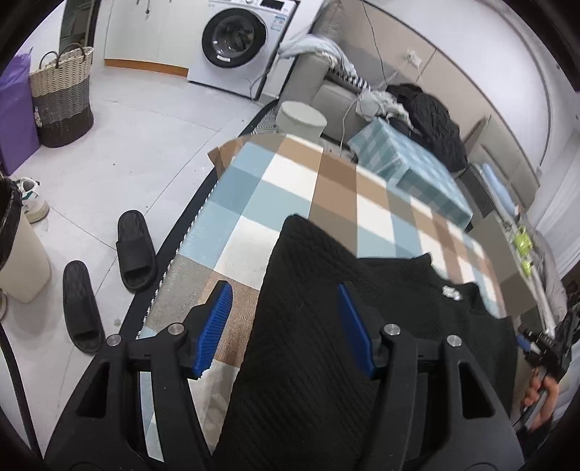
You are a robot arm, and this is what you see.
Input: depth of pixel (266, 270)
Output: About 7.8 inches.
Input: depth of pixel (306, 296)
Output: About 7.4 inches.
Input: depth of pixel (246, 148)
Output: About 12.7 inches.
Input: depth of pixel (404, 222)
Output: About 14.5 inches.
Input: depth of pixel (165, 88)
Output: About 54.9 inches.
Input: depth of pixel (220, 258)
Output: About 8.0 inches.
